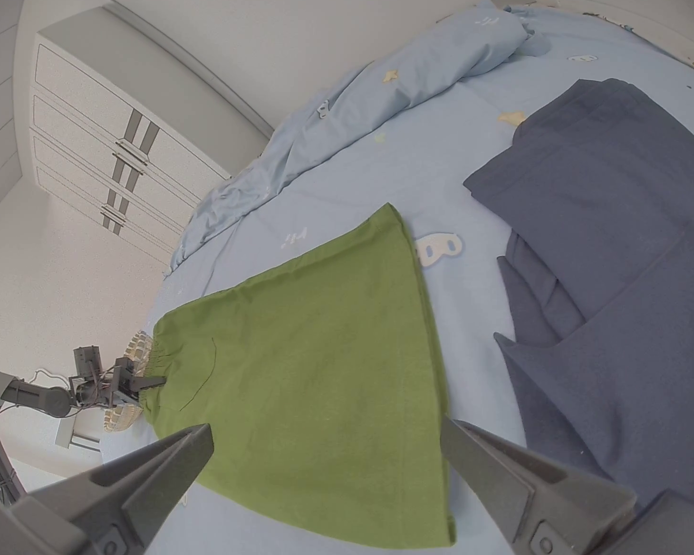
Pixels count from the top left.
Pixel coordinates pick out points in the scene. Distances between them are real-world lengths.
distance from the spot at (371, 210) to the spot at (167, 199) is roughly 1672 millimeters
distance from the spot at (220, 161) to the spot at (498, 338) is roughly 1431 millimeters
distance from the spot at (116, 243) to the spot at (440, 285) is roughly 2805 millimeters
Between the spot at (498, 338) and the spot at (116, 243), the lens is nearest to the spot at (498, 338).
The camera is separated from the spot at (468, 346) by 148 millimeters.
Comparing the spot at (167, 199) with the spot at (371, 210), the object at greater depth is the spot at (167, 199).
